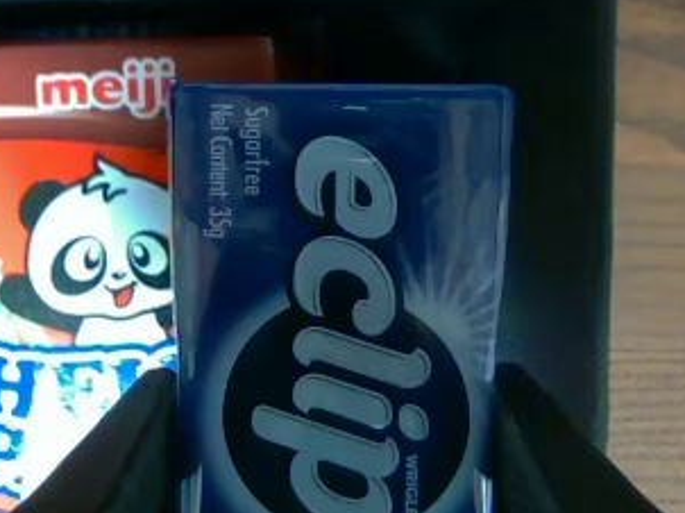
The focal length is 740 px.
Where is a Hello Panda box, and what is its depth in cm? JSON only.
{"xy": [60, 298], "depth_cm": 12.6}
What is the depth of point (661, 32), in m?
0.18
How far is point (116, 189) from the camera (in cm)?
12.6
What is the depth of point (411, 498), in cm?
7.8
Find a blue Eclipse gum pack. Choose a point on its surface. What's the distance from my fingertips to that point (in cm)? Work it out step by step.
Where the fingertips would meet: at (320, 428), depth ≈ 9.5 cm
Blue Eclipse gum pack: at (341, 323), depth ≈ 7.8 cm
Forward = object depth - fingertip depth = 7.8 - 9.5 = -1.7 cm
Right of the fingertips ≈ 0.2 cm
Down from the fingertips ≈ -1.7 cm
Distance = √(forward² + right² + down²) = √((-1.7)² + 0.2² + (-1.7)²) = 2.4 cm
